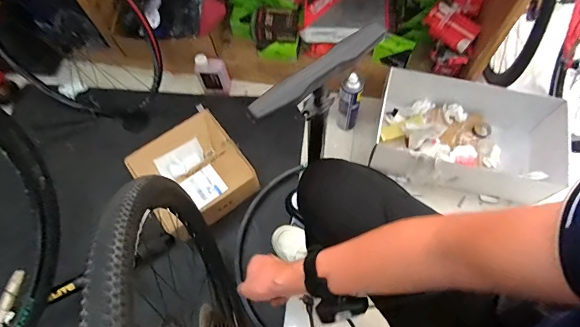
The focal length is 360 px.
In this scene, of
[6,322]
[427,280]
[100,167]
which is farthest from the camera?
[100,167]

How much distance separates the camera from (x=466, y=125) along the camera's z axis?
3.725 ft

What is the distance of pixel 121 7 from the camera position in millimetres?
1092

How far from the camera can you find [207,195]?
98.9 centimetres

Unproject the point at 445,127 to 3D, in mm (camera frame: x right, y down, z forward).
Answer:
(493, -113, 1111)

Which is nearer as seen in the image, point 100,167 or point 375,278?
point 375,278

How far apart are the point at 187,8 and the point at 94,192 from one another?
64.9cm

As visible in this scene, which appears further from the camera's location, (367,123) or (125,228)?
(367,123)

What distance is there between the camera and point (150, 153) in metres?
1.042

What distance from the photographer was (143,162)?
1.028 meters

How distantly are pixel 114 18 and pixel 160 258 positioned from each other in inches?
28.96

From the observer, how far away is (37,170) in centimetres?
88.1

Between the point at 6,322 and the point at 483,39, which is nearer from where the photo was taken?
the point at 6,322

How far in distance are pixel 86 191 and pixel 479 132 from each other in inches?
49.90

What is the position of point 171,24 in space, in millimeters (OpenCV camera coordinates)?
(-368, -435, 1144)

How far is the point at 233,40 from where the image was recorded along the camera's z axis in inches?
48.60

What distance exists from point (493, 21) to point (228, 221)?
968 mm

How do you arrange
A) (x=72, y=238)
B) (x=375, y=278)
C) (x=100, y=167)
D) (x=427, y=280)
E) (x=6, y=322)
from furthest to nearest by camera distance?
(x=100, y=167), (x=72, y=238), (x=6, y=322), (x=375, y=278), (x=427, y=280)

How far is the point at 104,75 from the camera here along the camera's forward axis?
1196mm

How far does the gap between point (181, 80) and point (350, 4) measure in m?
0.655

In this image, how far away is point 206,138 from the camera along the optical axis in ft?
3.506

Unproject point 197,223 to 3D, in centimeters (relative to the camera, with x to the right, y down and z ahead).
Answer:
(-21.5, 14.1, 84.1)

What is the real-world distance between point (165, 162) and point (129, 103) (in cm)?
37.7
